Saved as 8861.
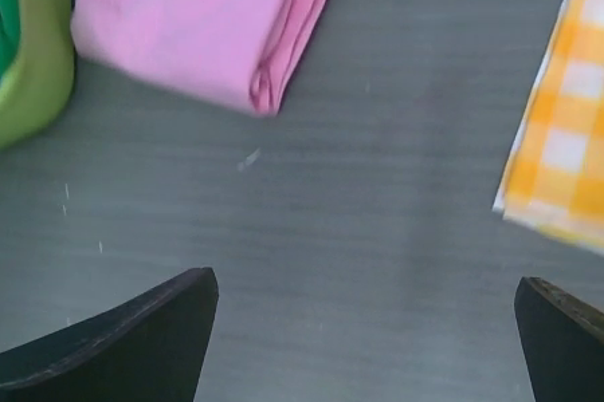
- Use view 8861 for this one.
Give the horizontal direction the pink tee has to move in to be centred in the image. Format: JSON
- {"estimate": "right"}
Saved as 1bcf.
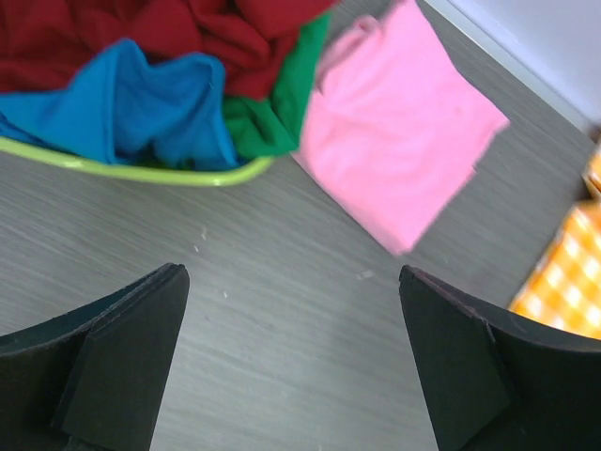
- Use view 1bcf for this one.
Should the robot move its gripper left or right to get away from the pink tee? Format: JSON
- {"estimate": "left"}
